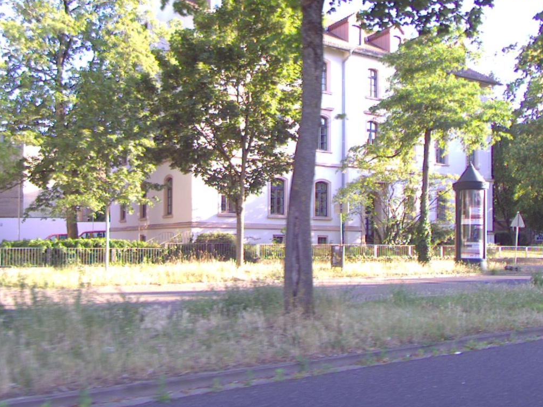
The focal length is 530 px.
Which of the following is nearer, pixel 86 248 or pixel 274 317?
pixel 274 317

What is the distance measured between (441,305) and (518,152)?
1346 inches

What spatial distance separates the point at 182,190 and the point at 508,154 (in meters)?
24.3

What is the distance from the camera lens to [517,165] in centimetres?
3993

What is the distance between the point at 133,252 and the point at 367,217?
18665 millimetres

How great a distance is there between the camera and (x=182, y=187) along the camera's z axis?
30.4 m

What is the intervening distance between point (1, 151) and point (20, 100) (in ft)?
44.5

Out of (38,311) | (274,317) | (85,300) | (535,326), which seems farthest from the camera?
(535,326)

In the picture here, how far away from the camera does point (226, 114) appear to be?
1796 centimetres

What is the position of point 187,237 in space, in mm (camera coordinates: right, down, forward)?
(-4245, 1664, 26275)

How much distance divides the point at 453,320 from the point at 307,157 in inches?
118

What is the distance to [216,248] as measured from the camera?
25.9 metres

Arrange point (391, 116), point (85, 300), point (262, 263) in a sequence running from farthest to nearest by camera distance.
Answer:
point (391, 116)
point (262, 263)
point (85, 300)

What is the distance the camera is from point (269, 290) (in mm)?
8276

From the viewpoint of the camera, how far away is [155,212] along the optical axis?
111ft

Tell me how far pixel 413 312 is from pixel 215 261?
47.3 ft

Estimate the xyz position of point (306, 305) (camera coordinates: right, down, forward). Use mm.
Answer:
(445, 1276, 6925)

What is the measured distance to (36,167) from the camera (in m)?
30.9

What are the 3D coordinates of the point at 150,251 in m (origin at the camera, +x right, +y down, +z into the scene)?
(-5.90, 2.24, 25.10)

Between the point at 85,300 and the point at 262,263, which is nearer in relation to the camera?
the point at 85,300

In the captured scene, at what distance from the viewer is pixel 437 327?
7257 mm

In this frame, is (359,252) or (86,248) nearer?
(86,248)

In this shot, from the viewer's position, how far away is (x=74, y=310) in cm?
575
